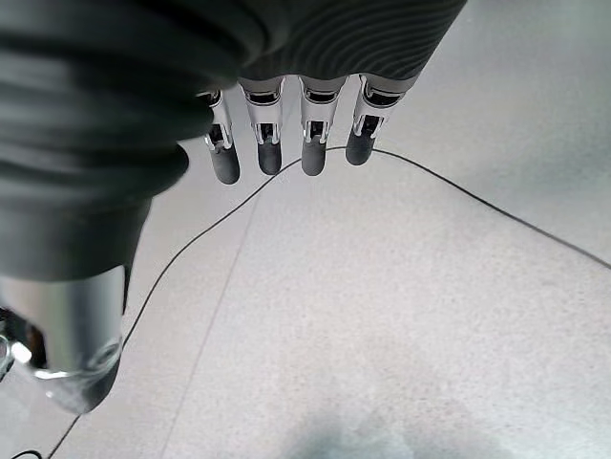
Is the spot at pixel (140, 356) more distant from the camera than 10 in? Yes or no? Yes
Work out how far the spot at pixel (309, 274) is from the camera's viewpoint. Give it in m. 0.609 m
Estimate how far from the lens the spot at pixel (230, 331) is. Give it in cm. 61.4 cm
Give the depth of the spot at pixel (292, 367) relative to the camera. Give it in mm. 535 mm
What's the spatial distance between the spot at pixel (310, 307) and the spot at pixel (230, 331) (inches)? 6.9 in
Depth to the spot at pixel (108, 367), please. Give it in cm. 7.1 cm
